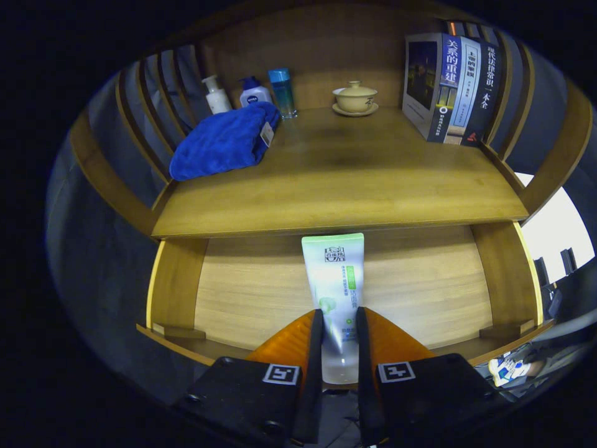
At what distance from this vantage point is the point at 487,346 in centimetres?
11.0

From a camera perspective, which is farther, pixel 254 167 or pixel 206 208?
pixel 254 167

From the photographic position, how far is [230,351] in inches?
8.55

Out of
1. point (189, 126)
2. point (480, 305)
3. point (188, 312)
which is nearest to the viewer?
point (480, 305)

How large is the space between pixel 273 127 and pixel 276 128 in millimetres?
31

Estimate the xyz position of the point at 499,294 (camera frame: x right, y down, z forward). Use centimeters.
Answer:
(28.2, 11.7, 16.5)

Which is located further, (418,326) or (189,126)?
(189,126)

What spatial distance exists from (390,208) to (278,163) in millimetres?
172

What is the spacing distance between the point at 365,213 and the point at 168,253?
0.298m

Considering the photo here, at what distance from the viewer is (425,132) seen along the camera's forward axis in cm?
24.7

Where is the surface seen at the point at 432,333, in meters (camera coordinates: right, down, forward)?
(0.172, 0.171, 0.191)

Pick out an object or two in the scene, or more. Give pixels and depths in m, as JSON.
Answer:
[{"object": "countertop", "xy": [347, 180], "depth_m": 0.230}, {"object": "open wooden drawer", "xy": [248, 286], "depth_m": 0.301}]

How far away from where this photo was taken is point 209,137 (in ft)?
0.940

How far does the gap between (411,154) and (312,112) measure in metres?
0.259

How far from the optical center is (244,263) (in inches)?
12.91

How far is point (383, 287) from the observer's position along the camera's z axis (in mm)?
251

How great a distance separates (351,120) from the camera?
1.080 ft

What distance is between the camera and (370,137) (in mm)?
280
